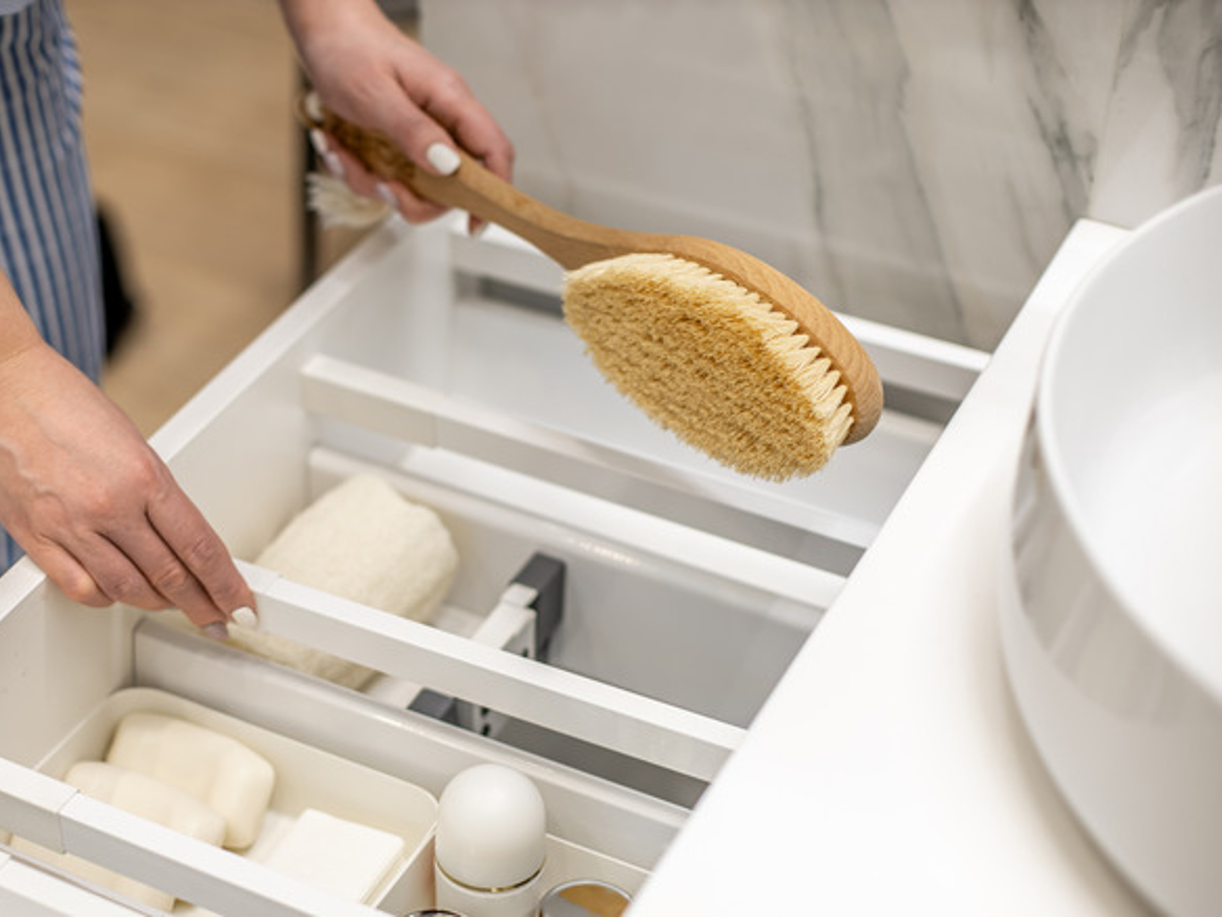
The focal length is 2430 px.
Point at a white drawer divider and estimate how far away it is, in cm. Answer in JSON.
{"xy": [536, 446], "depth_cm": 137.5}
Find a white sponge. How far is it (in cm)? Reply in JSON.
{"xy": [358, 566], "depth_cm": 138.1}
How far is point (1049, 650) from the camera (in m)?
0.956
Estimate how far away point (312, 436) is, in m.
1.474
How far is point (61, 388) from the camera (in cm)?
118.5
